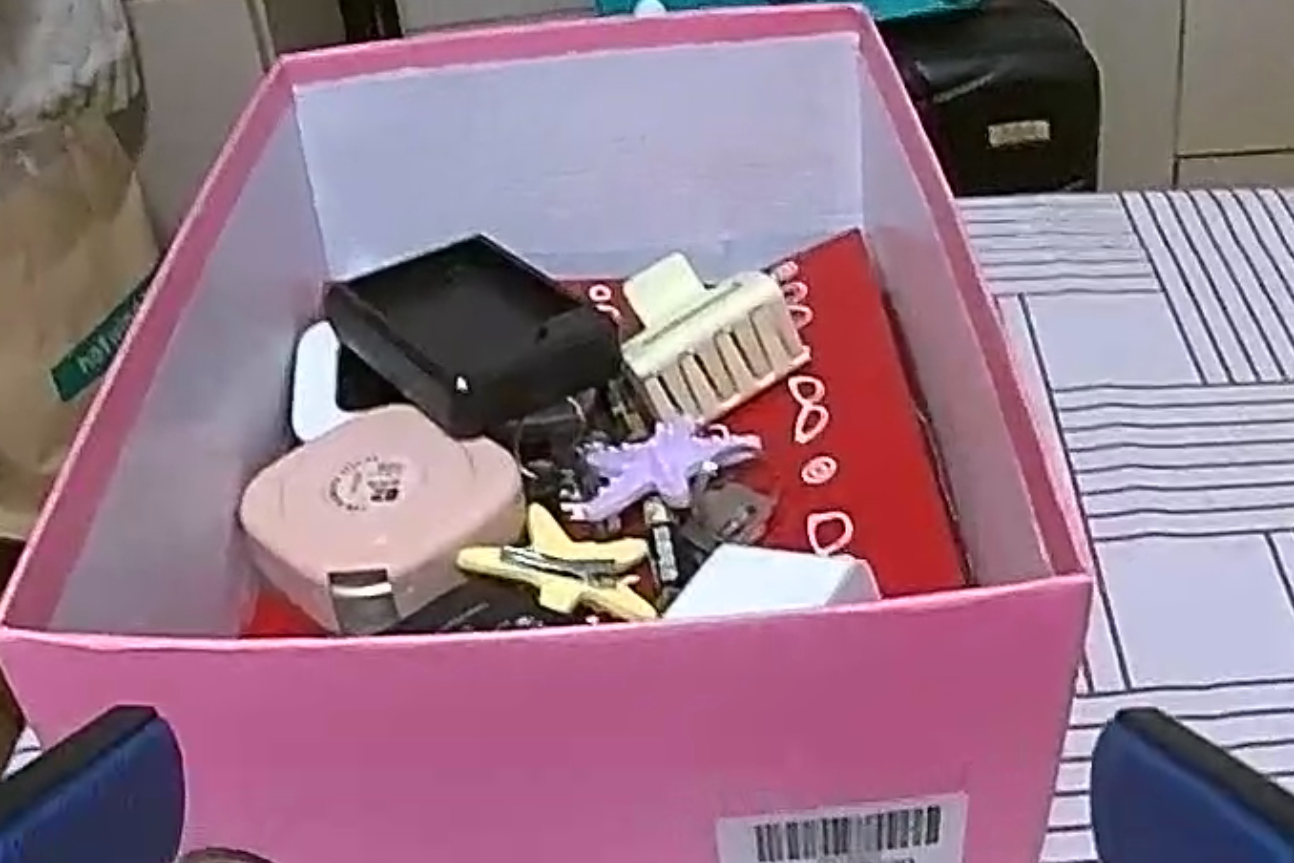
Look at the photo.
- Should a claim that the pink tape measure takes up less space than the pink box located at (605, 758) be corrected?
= no
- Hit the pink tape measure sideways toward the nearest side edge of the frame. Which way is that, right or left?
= left
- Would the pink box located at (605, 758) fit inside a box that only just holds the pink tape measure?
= no
